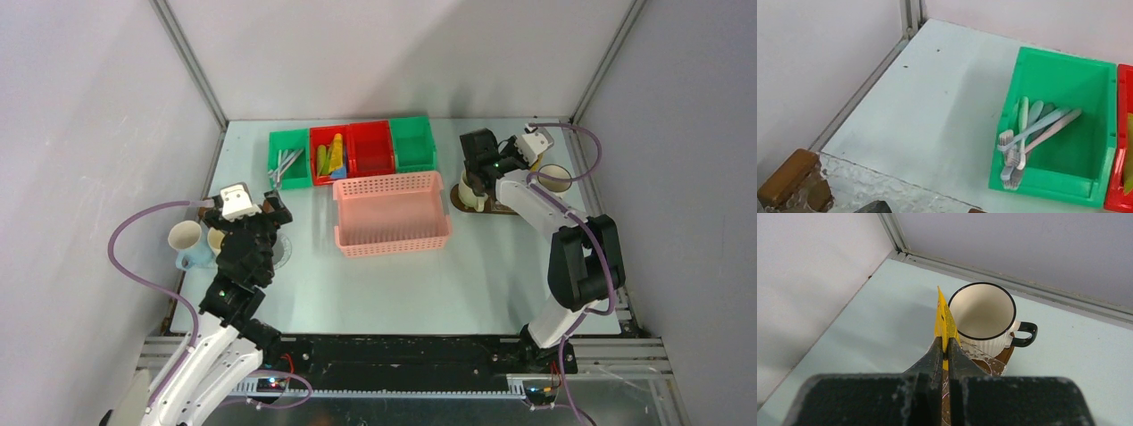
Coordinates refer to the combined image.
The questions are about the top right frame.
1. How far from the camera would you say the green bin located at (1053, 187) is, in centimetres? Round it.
43 centimetres
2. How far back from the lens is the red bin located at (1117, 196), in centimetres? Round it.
41 centimetres
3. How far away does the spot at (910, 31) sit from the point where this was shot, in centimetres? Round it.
75 centimetres
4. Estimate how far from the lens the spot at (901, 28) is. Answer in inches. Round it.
29 inches
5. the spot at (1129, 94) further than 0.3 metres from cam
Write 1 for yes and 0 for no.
1
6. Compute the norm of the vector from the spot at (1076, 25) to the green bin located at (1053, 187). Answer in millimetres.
309 millimetres
